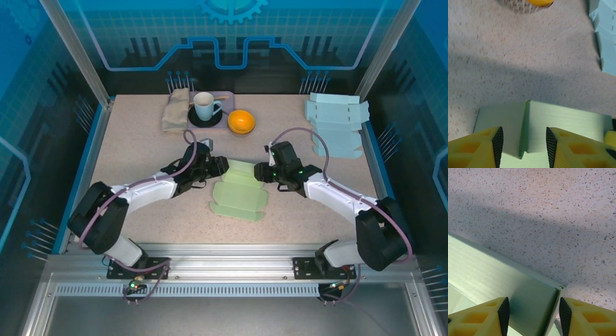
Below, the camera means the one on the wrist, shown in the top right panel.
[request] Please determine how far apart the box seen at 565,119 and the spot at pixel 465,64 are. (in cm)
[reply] ~14.4 cm
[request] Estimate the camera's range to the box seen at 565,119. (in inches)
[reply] It's about 5.2 in away.
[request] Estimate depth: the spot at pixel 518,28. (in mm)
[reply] Close to 253 mm.
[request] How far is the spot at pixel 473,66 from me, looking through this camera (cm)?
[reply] The camera is 18.6 cm from the spot at pixel 473,66.
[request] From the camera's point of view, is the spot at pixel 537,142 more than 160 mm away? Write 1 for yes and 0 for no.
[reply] 0
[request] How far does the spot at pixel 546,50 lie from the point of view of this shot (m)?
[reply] 0.291 m, roughly.
